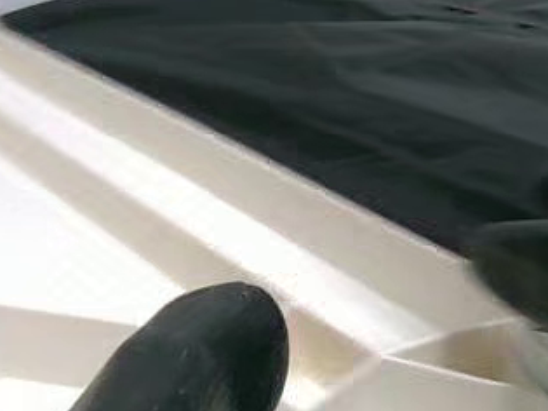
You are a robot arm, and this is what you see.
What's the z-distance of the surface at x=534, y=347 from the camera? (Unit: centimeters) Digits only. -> 14.3
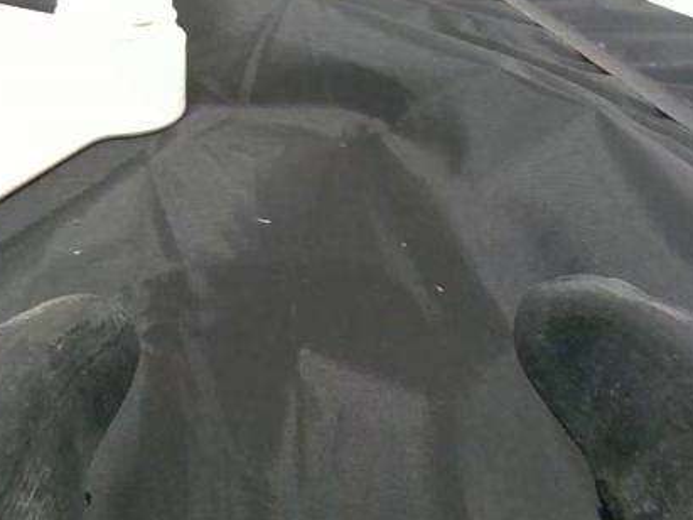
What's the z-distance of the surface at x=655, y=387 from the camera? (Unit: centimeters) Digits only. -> 7.9
